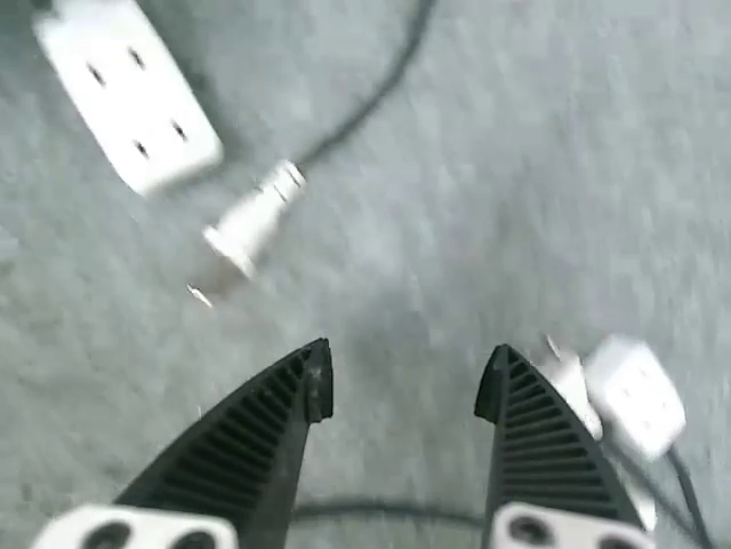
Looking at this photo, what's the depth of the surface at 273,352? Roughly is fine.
0.19 meters
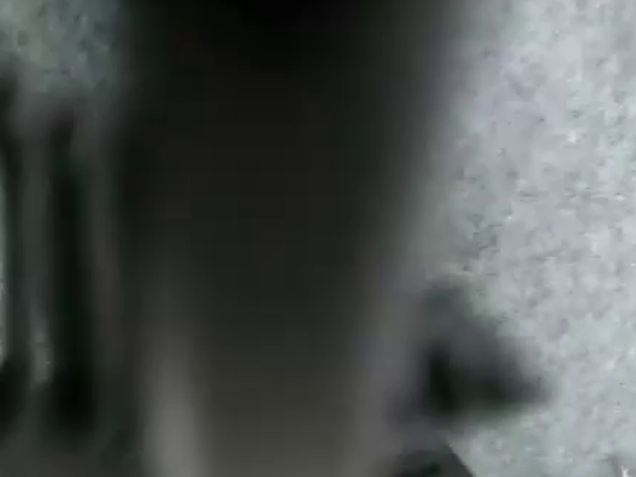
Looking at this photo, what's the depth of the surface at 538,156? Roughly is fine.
0.20 meters
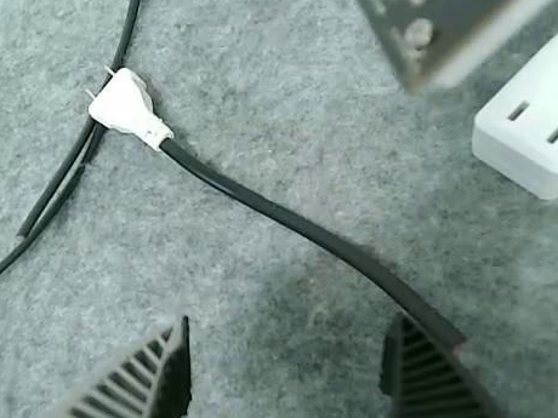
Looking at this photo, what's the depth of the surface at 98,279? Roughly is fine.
0.18 meters
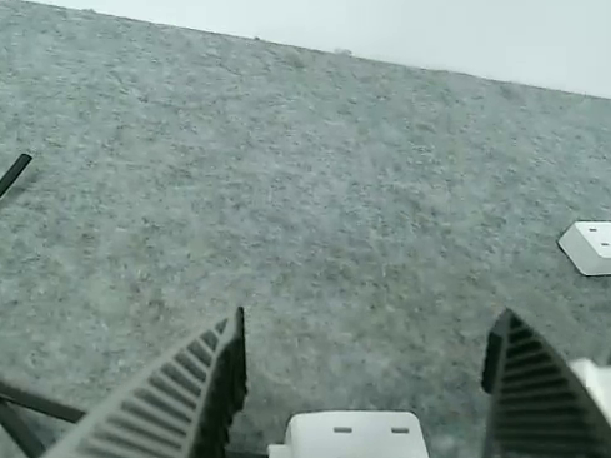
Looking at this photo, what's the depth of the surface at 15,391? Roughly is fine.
0.17 meters
